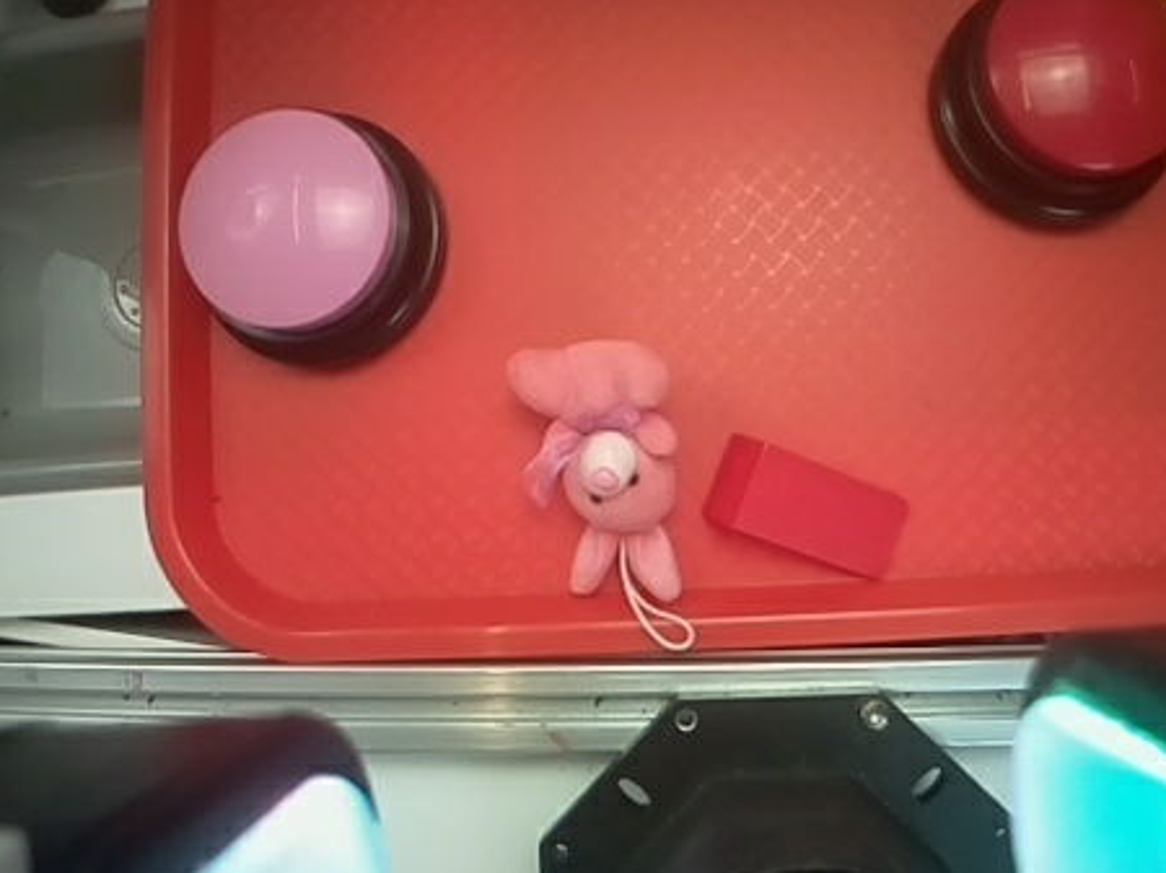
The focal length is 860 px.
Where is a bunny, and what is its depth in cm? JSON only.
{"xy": [602, 462], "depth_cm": 25.6}
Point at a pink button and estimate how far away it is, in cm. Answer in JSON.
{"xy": [299, 226], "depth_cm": 25.8}
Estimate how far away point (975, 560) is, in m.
0.290
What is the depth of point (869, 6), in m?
0.297
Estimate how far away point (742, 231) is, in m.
0.292
